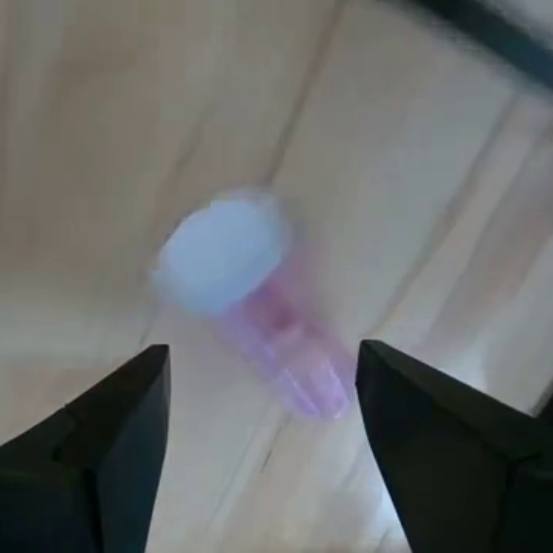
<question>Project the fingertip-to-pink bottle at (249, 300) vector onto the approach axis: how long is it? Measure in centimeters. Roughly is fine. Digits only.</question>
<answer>2</answer>
